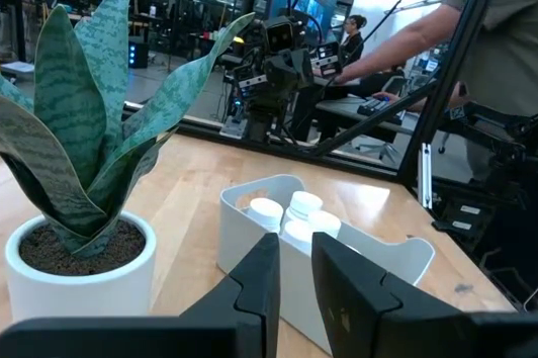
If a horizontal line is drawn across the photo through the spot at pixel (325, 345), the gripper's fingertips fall above it.
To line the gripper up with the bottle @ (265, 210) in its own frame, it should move 0.3 in left and 3.4 in down.
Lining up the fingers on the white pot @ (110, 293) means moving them 4.3 in left and 3.3 in down.
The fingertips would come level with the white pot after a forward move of 3.1 in.
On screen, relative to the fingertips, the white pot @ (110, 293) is lower.
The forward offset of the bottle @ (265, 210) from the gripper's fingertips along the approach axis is 8.6 in.
